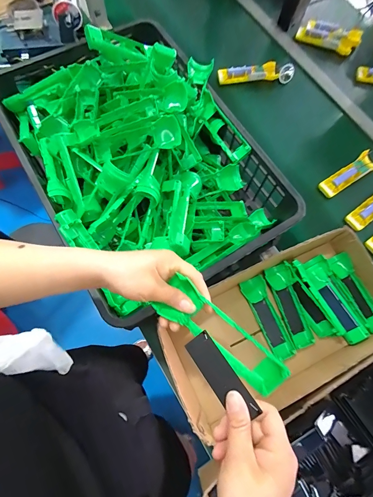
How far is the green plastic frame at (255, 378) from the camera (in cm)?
31.0
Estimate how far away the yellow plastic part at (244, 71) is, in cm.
77.0
